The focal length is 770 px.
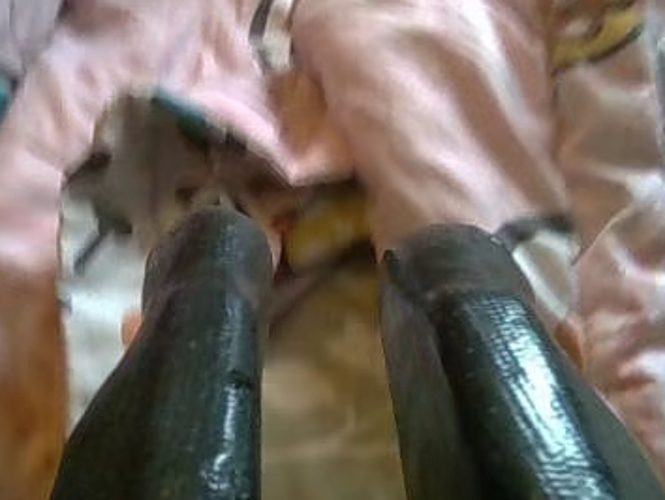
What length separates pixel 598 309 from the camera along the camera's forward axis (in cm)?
31.5

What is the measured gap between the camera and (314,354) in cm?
34.0

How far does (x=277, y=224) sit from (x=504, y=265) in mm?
260

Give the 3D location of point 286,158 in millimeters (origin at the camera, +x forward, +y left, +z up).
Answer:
(339, 22, 41)

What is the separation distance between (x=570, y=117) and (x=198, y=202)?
174 millimetres

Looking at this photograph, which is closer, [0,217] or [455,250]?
[455,250]

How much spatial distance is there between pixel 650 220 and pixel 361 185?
12.4cm

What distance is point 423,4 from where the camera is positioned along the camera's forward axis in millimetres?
372

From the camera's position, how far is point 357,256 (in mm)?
376

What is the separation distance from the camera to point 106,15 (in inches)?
18.33

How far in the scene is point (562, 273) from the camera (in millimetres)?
321

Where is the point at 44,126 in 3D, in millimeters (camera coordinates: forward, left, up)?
(374, 149, 63)

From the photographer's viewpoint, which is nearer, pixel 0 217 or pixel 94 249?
pixel 94 249

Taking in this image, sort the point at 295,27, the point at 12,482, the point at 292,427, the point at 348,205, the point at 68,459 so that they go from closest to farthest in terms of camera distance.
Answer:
1. the point at 68,459
2. the point at 12,482
3. the point at 292,427
4. the point at 348,205
5. the point at 295,27

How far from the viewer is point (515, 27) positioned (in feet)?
1.249

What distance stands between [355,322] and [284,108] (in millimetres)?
118

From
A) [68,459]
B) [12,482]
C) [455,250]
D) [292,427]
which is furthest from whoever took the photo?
[292,427]

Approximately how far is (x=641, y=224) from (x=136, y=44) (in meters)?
0.302

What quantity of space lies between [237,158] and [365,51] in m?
0.082

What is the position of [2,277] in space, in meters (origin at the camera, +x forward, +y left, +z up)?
(0.310, 0.141, -0.012)

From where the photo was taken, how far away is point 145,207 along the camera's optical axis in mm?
320

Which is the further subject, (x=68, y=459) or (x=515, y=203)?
(x=515, y=203)

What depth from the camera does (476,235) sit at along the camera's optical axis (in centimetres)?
9.4
